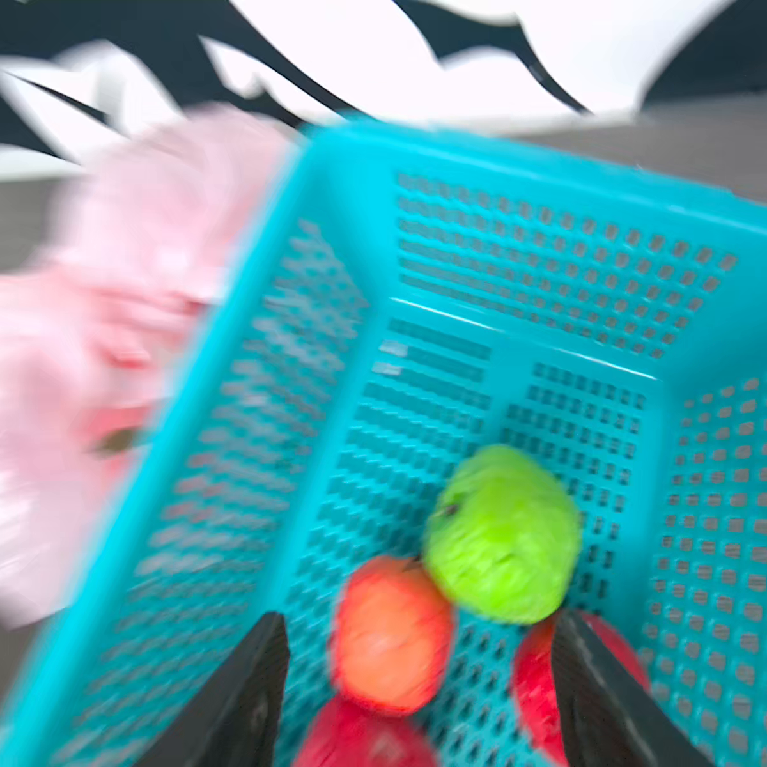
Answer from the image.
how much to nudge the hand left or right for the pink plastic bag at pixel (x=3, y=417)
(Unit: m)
left 0.183 m
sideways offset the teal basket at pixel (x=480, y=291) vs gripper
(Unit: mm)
right 28 mm
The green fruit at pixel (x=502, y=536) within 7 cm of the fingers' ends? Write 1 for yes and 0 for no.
0
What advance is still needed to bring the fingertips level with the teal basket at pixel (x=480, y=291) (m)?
0.215 m
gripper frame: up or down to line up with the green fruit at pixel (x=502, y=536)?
down
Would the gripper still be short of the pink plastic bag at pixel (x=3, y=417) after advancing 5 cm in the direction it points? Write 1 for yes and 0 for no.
1
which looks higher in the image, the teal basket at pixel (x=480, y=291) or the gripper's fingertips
the teal basket at pixel (x=480, y=291)
